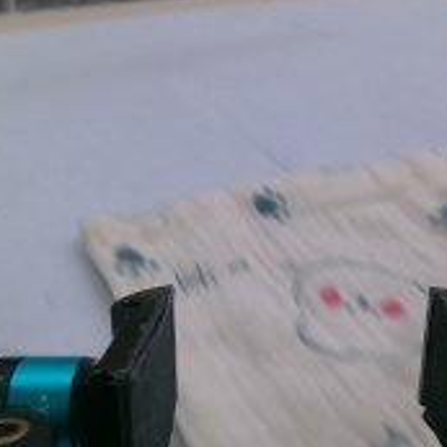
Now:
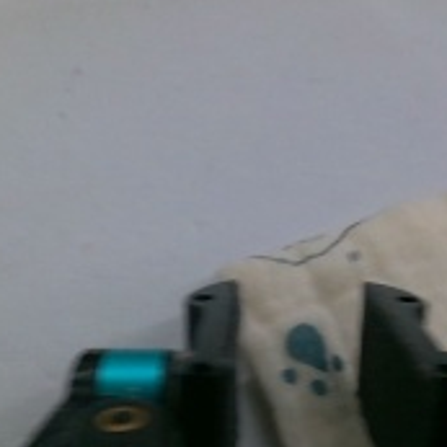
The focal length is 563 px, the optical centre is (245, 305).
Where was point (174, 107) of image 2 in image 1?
[47, 139]
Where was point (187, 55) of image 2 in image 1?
[53, 113]
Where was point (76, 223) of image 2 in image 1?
out of view
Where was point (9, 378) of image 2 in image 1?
out of view
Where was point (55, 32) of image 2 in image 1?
out of view
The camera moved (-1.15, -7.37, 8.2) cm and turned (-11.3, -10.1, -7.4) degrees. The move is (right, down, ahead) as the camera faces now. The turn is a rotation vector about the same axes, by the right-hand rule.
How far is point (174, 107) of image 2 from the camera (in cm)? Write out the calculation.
In image 1: (47, 139)
Lens distortion: small
Corrected for the turn = (47, 139) rotated by (11.3, 10.1, 7.4) degrees = (172, 0)
Shift in y = 0 - 107 = -107 px
Pixels from centre = 0 - 305 = -305 px
Depth = (focal length × move down - pixels from centre × move ahead) / shift = (563 × (-7.37) - (-305) × 8.2) / (-107) = (-4149.31 - (-2501)) / (-107) = -1648.31 / (-107) = 15.4 cm
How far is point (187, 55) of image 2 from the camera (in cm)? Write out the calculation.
In image 1: (53, 113)
Lens distortion: small
Corrected for the turn = (53, 113) rotated by (11.3, 10.1, 7.4) degrees = (180, -29)
Shift in y = -29 - 55 = -84 px
Pixels from centre = -29 - 305 = -334 px
Depth = (focal length × move down - pixels from centre × move ahead) / shift = (563 × (-7.37) - (-334) × 8.2) / (-84) = (-4149.31 - (-2738.8)) / (-84) = -1410.51 / (-84) = 16.8 cm
